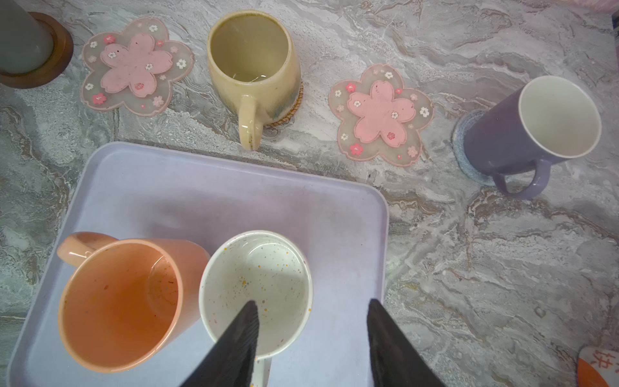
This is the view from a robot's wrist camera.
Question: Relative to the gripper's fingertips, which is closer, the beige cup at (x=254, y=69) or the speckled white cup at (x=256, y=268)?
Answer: The speckled white cup.

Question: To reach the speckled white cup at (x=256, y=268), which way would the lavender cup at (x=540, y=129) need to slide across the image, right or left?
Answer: Left.

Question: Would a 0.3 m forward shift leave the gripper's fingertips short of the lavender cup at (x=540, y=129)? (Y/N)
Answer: N.

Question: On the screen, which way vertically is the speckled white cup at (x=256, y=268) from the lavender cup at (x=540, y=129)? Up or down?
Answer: Down.

